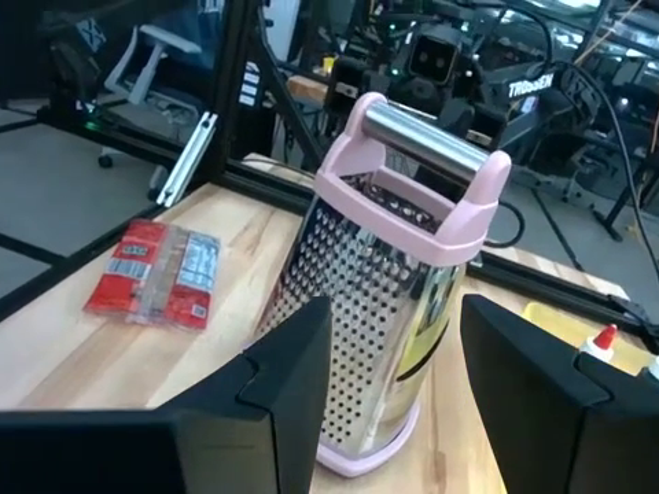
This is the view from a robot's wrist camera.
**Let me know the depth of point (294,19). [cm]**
271.9 centimeters.

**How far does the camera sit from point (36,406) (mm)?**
328 millimeters.

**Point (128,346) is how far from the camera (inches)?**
15.5 inches.

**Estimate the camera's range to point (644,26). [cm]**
373.0 centimeters.

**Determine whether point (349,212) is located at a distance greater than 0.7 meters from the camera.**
No.

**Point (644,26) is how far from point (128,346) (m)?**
4.913 meters.

